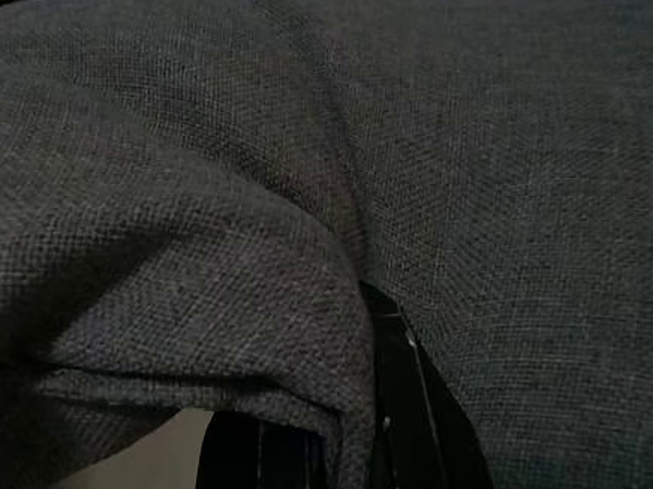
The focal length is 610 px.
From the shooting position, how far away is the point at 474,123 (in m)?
0.12

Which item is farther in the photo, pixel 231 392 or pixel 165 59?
pixel 165 59

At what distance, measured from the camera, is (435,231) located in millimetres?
110

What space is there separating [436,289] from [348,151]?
3.0 centimetres

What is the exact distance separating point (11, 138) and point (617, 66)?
4.39 inches

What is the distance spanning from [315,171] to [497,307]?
3.7 centimetres

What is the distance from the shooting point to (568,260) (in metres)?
0.10

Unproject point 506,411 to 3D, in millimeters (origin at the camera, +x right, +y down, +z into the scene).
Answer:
(25, 24, 88)

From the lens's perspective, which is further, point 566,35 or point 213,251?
point 566,35

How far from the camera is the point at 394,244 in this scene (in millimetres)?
110

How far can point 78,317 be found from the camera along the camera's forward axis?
0.07 metres

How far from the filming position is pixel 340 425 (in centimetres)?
6.8

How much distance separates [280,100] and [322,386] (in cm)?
5.7

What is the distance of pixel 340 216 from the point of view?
10.1 centimetres

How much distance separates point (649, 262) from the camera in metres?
0.10

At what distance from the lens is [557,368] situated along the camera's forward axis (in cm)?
9.1

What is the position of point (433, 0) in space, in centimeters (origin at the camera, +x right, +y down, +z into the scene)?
(2.4, -5.6, 14.1)

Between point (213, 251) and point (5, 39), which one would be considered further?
point (5, 39)

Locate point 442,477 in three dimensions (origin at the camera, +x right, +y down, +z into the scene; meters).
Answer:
(0.012, 0.024, 0.064)

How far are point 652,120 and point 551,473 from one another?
0.225 ft

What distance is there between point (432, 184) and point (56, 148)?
0.07 meters
